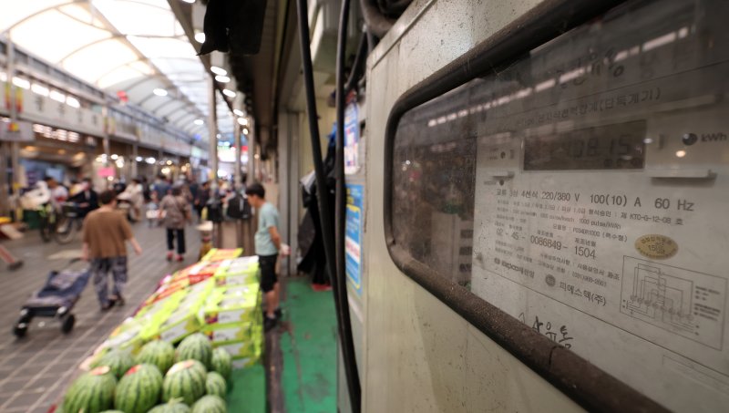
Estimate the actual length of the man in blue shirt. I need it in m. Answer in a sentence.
I'd guess 1.59 meters.
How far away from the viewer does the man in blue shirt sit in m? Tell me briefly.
About 4.45 meters.
